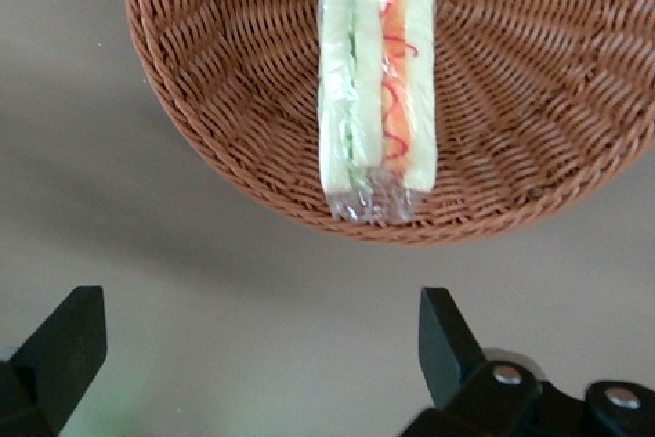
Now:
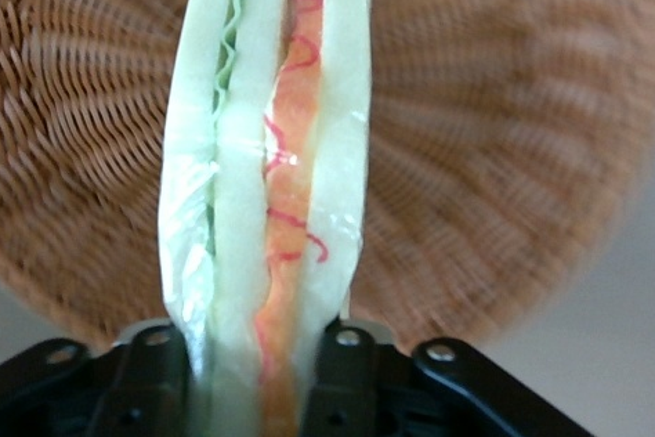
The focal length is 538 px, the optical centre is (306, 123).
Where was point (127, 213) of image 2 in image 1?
[281, 102]
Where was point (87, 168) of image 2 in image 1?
[254, 64]
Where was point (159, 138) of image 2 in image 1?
[311, 42]
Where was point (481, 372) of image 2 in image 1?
on the gripper
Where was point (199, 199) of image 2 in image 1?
[424, 45]
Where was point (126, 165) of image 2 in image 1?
[287, 62]
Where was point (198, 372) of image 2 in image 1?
moved
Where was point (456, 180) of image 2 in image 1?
[552, 81]
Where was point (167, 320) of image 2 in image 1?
on the gripper
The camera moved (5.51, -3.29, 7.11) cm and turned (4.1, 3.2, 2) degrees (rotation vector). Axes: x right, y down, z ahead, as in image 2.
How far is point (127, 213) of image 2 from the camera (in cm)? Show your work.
In image 1: (281, 102)
Lens distortion: small
Corrected for the turn = (281, 102) rotated by (-4.1, -3.2, -2) degrees = (251, 142)
Disparity in x = 251 - 127 = 124 px
Pixels from centre = 251 - 306 = -55 px
Depth = (focal length × move right - pixels from centre × move ahead) / disparity = (538 × 5.51 - (-55) × 7.11) / 124 = (2964.38 - (-391.05)) / 124 = 3355.43 / 124 = 27.1 cm
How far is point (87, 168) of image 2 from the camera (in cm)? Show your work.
In image 1: (254, 64)
Lens distortion: small
Corrected for the turn = (254, 64) rotated by (-4.1, -3.2, -2) degrees = (222, 105)
Disparity in x = 222 - 87 = 135 px
Pixels from centre = 222 - 306 = -84 px
Depth = (focal length × move right - pixels from centre × move ahead) / disparity = (538 × 5.51 - (-84) × 7.11) / 135 = (2964.38 - (-597.24)) / 135 = 3561.62 / 135 = 26.4 cm
